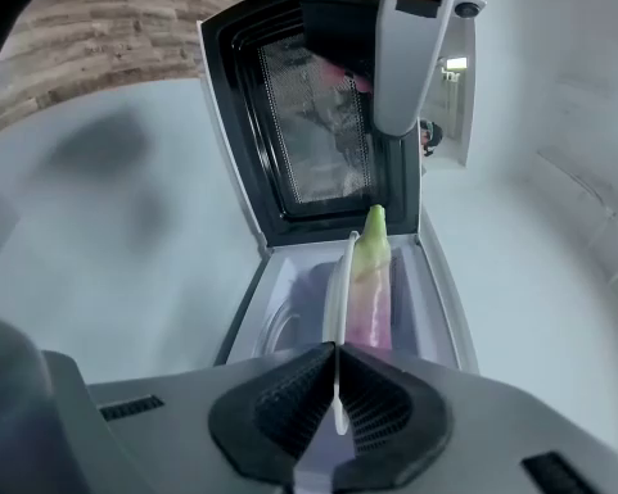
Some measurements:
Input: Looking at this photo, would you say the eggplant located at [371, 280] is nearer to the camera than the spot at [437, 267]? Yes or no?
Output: Yes
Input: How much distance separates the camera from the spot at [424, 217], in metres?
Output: 1.725 m
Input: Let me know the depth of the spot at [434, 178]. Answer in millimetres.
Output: 1985 mm
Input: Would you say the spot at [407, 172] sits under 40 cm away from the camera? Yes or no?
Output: Yes
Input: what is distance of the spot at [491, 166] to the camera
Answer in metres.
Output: 1.647 m
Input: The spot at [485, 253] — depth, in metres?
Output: 1.152 m
